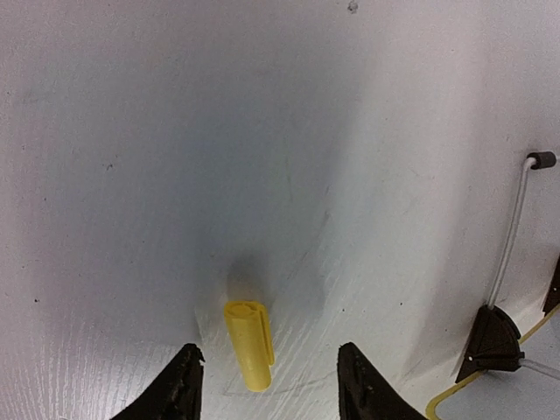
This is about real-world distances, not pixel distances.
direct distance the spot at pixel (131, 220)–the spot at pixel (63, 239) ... 25 millimetres
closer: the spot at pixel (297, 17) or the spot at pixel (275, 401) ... the spot at pixel (297, 17)
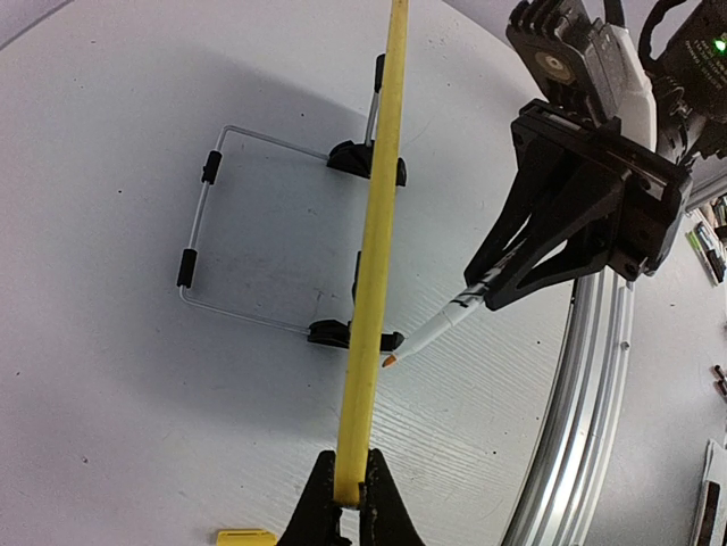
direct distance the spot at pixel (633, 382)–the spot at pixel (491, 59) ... 503 millimetres
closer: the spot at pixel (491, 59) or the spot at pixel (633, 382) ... the spot at pixel (633, 382)
